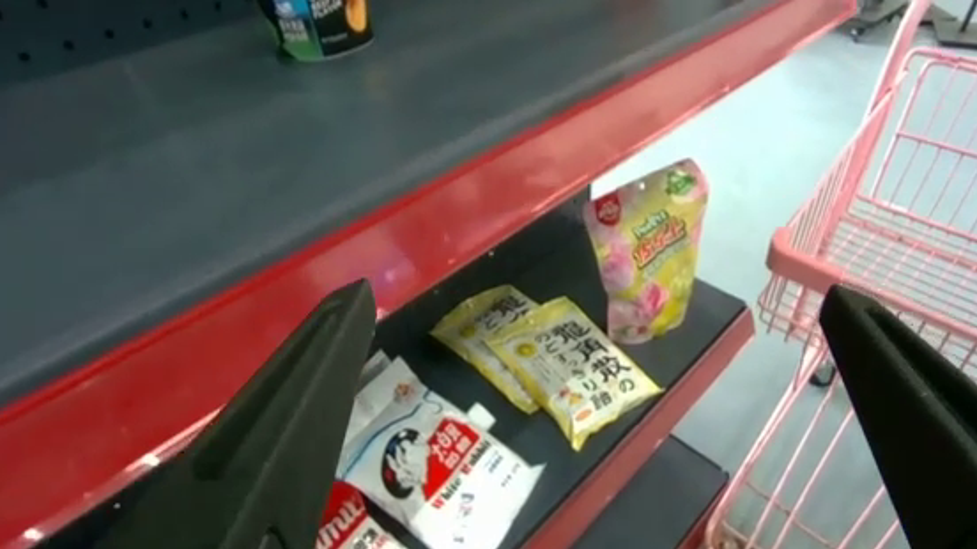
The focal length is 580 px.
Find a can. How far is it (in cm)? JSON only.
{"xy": [321, 27], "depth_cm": 34.5}
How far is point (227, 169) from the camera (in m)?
0.271
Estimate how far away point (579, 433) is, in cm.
61.8
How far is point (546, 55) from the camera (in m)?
0.342
